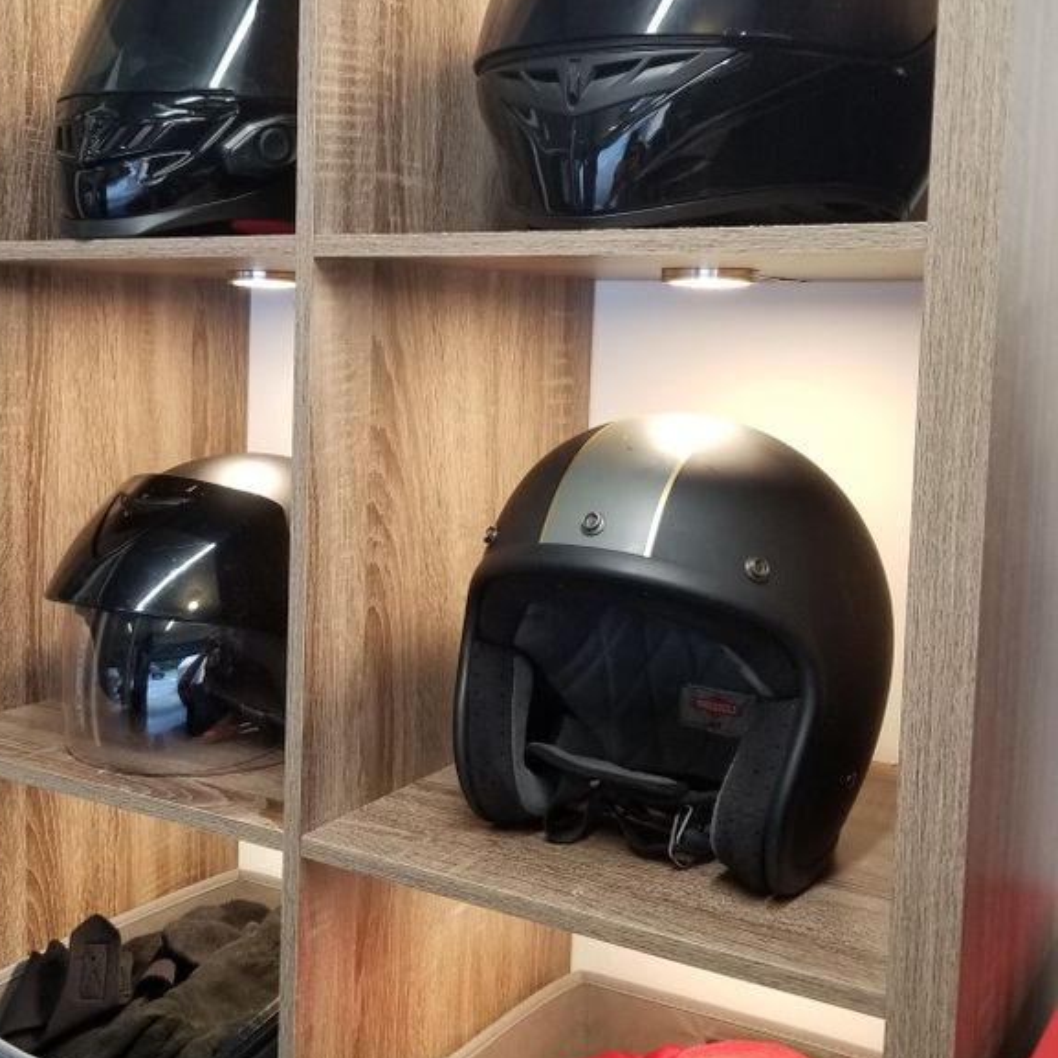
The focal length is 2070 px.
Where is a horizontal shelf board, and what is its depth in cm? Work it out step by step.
Position in the image: (666, 252)
Edge pixels: (314, 252), (925, 252)
Size in pixels = 925 - 314 = 611 px
True size ≈ 33.2 cm
Depth = focal length * true size / size in pixels = 2070 * 33.2 / 611 = 112.5 cm
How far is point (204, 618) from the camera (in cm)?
140.5
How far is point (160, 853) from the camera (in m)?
1.70
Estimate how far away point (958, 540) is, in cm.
102.3
